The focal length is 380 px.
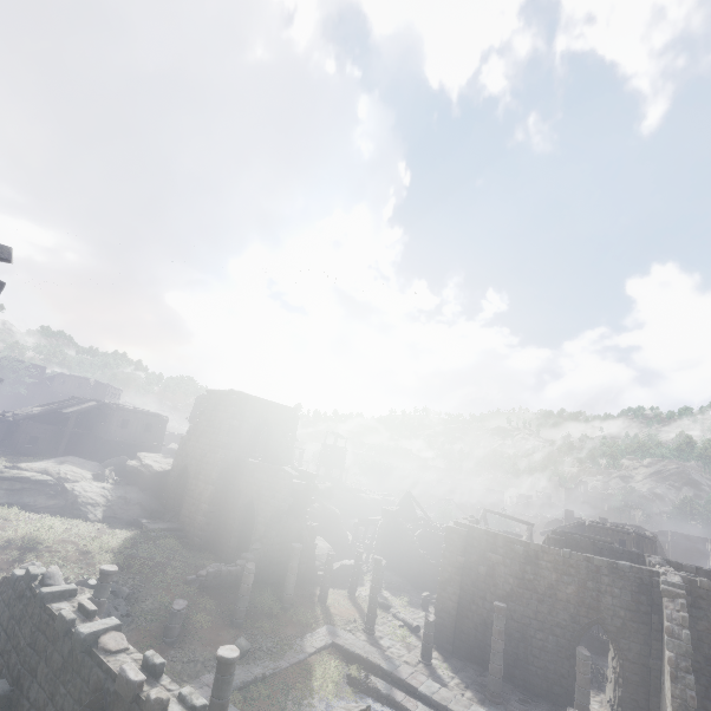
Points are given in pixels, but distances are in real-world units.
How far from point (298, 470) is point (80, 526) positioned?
1316 centimetres

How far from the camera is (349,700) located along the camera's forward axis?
1549 centimetres

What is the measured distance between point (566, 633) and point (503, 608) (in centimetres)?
395

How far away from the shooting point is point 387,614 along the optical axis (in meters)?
24.7

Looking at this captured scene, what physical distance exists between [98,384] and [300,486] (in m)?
57.2

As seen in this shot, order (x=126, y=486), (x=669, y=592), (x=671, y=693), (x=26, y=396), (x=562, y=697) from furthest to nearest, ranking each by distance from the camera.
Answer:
(x=26, y=396) → (x=126, y=486) → (x=562, y=697) → (x=669, y=592) → (x=671, y=693)

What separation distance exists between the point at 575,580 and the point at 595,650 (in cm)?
1093

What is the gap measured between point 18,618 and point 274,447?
1997cm

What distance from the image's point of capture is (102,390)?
64.4 m

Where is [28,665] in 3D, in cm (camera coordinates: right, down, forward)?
(-779, 743, 885)

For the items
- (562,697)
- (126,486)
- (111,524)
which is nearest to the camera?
(562,697)

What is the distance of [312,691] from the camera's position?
1518cm

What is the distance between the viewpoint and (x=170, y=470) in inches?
1143

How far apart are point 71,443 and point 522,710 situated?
1582 inches

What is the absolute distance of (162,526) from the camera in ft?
81.9

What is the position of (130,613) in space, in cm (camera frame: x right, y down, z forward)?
(-978, 1128, 1618)

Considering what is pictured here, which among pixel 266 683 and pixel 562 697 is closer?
pixel 266 683

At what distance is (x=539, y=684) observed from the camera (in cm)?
1872

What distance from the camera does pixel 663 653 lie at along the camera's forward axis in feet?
51.6

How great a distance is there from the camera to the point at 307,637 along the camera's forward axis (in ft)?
61.9

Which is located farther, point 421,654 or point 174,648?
point 421,654

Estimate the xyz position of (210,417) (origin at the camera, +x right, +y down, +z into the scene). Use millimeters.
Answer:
(-10890, 4801, 28267)
